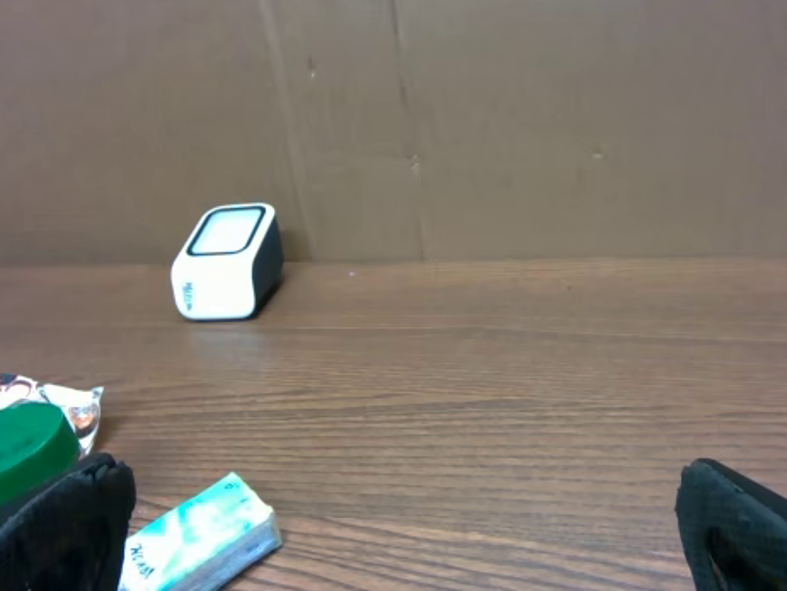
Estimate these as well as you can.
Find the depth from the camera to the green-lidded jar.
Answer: That's 28.3 centimetres.
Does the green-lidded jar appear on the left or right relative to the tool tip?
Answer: Left.
